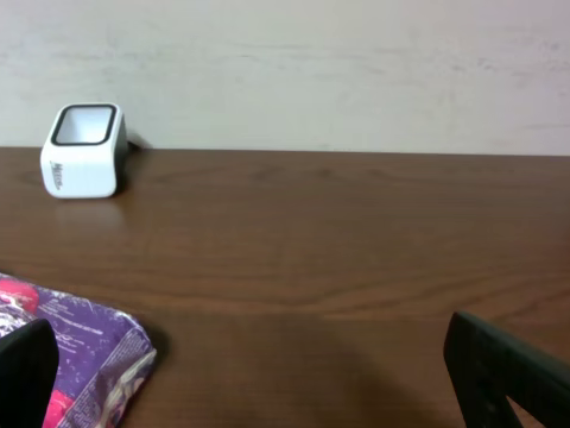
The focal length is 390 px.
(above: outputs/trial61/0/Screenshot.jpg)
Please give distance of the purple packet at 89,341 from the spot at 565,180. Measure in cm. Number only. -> 62.1
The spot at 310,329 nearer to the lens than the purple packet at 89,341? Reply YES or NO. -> NO
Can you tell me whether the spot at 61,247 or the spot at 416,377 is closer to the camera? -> spot at 416,377
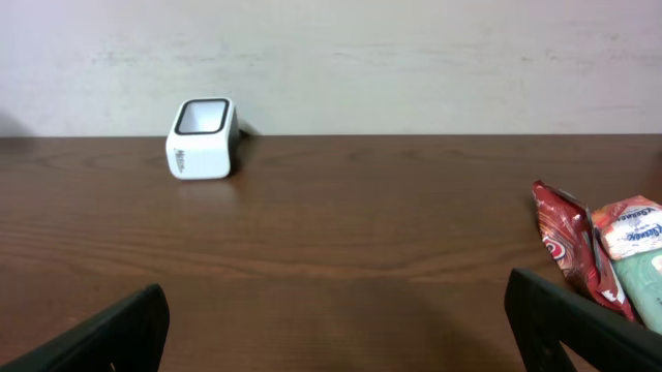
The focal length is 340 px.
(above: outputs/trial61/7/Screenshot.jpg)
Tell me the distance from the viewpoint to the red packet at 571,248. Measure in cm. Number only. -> 32.5
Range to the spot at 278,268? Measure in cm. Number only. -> 33.5
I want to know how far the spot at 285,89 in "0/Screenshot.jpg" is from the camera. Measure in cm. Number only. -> 56.1
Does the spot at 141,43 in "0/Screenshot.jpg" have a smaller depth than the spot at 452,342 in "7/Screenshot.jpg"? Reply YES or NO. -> NO
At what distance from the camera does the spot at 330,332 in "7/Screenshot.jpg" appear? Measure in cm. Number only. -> 27.2
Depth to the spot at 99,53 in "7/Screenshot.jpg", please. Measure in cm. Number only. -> 55.7
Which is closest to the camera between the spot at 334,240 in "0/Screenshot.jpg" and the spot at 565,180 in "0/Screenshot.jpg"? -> spot at 334,240 in "0/Screenshot.jpg"
